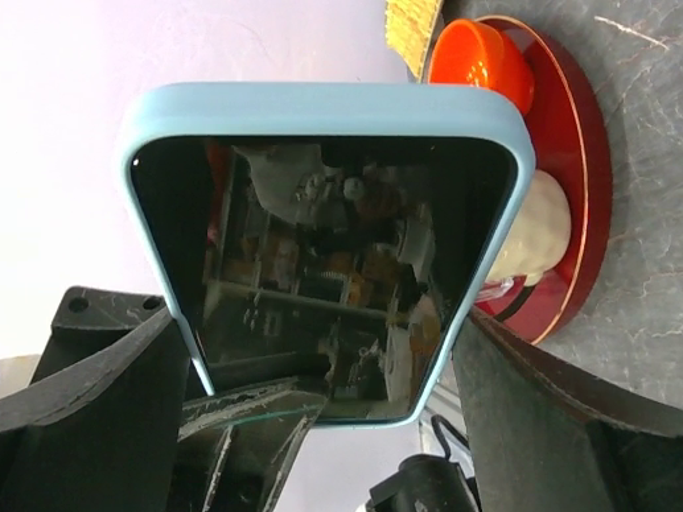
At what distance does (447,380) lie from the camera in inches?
25.95

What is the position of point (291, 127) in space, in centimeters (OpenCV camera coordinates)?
(-0.8, -2.1, 8.2)

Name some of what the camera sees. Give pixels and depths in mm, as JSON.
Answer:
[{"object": "phone", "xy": [329, 226], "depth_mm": 105}]

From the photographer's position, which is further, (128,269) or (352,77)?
(352,77)

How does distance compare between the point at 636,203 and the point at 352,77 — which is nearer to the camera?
the point at 636,203

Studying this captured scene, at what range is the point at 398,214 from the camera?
0.335ft

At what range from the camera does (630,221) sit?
33.8cm

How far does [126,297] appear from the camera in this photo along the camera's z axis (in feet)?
0.728

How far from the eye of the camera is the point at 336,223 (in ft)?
0.342

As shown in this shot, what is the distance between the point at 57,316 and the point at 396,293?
161 mm

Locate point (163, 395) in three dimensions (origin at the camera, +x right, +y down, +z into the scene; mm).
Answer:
(-39, 31, 114)

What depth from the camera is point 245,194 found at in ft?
0.315

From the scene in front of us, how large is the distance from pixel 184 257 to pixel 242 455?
10.5cm

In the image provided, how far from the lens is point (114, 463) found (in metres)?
0.089

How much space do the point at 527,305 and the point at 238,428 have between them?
33.5cm

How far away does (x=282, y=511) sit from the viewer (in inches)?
28.51

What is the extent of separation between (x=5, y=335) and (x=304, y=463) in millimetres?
427
